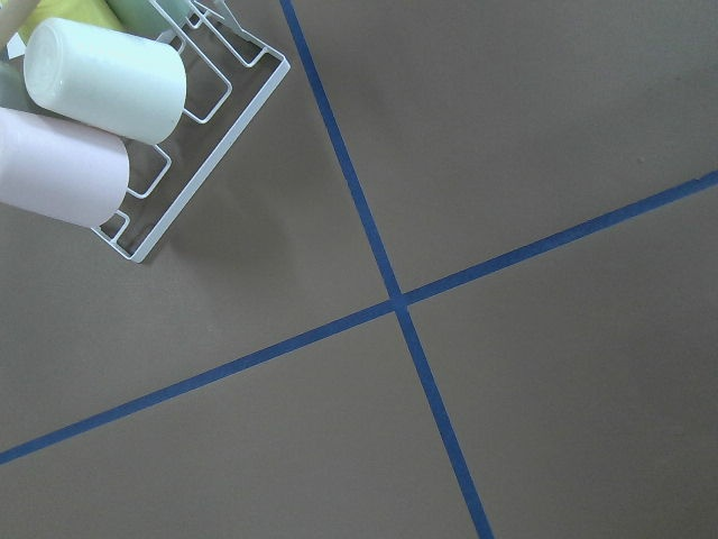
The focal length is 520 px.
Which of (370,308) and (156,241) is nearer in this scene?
(370,308)

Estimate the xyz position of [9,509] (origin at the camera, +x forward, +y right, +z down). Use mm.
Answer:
(447, -302, 204)

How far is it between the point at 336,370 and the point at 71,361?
24.3 cm

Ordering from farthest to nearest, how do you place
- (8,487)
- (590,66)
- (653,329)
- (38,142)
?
(8,487) → (590,66) → (653,329) → (38,142)

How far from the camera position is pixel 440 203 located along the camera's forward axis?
414mm

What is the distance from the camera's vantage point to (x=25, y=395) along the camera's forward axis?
465 millimetres

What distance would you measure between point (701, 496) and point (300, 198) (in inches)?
14.13

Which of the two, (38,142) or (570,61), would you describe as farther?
(570,61)

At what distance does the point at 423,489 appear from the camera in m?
0.38

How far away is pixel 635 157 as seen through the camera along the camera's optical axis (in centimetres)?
38.7

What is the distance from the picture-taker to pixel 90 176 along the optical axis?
0.36 meters

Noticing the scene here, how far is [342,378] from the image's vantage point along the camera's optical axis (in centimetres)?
40.4

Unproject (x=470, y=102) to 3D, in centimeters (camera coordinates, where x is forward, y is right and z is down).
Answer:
(42.5, 9.0, -13.8)

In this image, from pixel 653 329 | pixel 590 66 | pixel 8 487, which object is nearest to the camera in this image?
pixel 653 329

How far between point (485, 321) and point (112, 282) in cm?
32.6

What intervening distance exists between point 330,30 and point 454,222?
21.4 centimetres

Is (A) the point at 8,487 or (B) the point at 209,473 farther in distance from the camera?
(A) the point at 8,487

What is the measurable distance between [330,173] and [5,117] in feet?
0.75

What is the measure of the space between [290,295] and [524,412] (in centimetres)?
20.0

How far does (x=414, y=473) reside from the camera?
0.38 meters

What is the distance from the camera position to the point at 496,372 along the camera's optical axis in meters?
0.38

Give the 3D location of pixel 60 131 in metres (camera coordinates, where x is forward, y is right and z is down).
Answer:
(0.346, -0.199, -0.093)

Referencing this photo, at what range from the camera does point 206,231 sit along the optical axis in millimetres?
456
